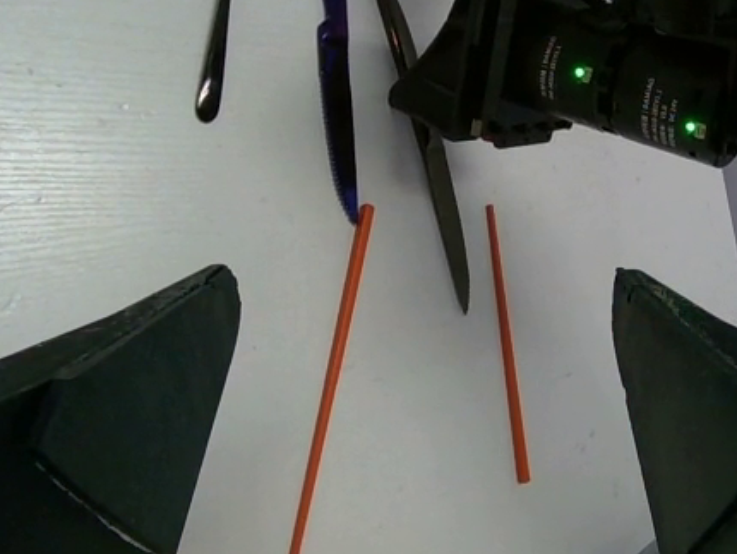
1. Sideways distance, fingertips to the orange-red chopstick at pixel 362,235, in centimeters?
Roughly 4.4 centimeters to the left for the orange-red chopstick at pixel 362,235.
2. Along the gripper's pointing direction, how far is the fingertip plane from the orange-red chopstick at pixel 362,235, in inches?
The orange-red chopstick at pixel 362,235 is 5.9 inches ahead.
